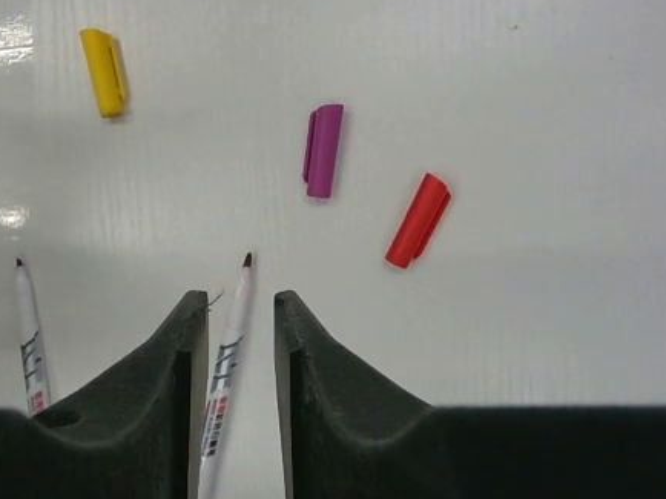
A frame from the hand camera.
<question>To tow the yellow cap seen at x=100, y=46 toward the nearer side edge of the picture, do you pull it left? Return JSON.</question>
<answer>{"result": "yes"}</answer>
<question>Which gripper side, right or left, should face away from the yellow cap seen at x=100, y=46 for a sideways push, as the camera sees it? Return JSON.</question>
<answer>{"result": "right"}</answer>
